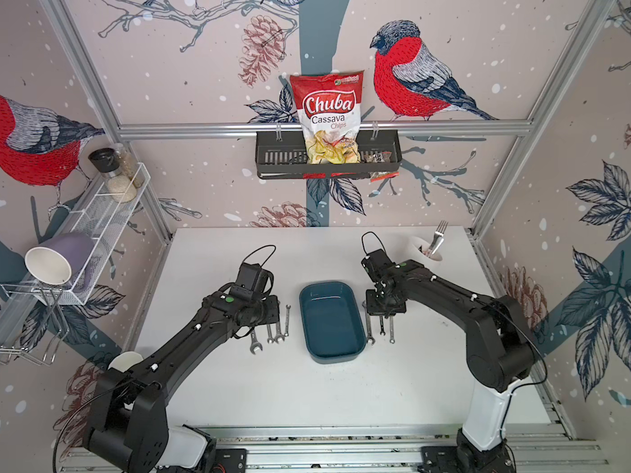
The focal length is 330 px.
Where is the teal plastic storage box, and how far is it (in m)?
(331, 314), 1.003 m
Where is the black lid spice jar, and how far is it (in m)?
(122, 189), 0.845 m
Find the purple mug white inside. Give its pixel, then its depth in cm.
(73, 256), 61.7 cm
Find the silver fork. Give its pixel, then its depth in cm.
(439, 234), 105.2 cm
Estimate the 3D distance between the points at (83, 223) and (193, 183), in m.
0.410
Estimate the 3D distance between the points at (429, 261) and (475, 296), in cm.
40.8
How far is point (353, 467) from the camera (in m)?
0.762
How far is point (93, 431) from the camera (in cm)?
43.8
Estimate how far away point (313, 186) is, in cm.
115.3
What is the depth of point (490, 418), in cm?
58.3
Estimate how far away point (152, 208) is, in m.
1.155
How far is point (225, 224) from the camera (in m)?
1.255
